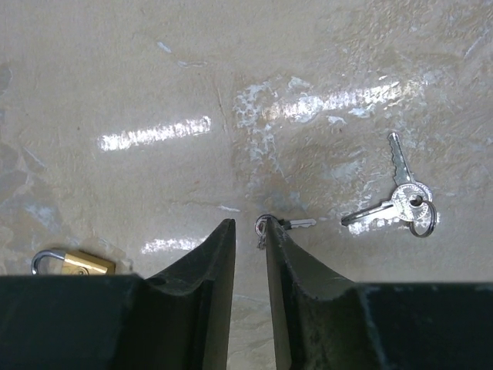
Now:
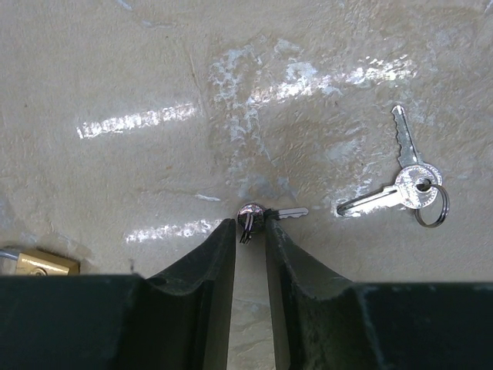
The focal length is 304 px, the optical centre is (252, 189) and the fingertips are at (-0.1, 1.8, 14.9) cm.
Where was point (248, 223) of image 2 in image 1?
[264, 232]
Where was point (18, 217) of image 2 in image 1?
[64, 223]
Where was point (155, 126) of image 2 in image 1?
[186, 147]
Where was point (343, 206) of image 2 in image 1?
[346, 218]
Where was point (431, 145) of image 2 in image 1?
[422, 166]
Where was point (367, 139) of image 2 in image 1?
[367, 161]
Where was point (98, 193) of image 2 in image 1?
[134, 203]
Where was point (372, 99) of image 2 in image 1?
[371, 127]
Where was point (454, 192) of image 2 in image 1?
[444, 207]
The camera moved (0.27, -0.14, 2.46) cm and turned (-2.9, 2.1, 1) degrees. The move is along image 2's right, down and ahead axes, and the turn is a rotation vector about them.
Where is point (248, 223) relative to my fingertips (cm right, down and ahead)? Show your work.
Same point in image 1: (264, 232)
Lens distortion: small
Corrected for the turn = (264, 232) rotated by (2.9, -2.1, -1) degrees = (253, 216)
Shift in y = 216 − 223 = -7 px, too small to triangulate
Estimated depth ≈ 15.2 cm
Right of the camera = (x − centre x) × depth / focal length = (248 − 252) × 15.2 / 304 = -0.2 cm
Down from the camera = (y − centre y) × depth / focal length = (223 − 189) × 15.2 / 304 = 1.7 cm
From the fingertips = (right, down, depth) − fingertips = (-0.2, 1.7, 15.2) − (-0.1, 1.8, 14.9) = (-0.1, -0.1, 0.3) cm
If I closed now, would that point be between the fingertips? yes
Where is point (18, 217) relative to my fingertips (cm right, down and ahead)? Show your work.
Same point in image 1: (64, 223)
Lens distortion: small
Corrected for the turn = (64, 223) rotated by (2.9, -2.1, -1) degrees = (50, 212)
Shift in x = 50 − 18 = 32 px
Pixels from centre = 50 − 252 = -202 px
Depth = (focal length × move right − pixels from centre × move ahead) / shift = (304 × 0.27 − (-202) × 2.46) / 32 = (82.08 − (-496.92)) / 32 = 579 / 32 = 18.1 cm
Right of the camera ≈ -14.2 cm
Down from the camera ≈ 1.7 cm
From the fingertips = (right, down, depth) − fingertips = (-14.2, 1.7, 18.1) − (-0.1, 1.8, 14.9) = (-14.1, -0.1, 3.2) cm
If I closed now, would that point be between the fingertips? no
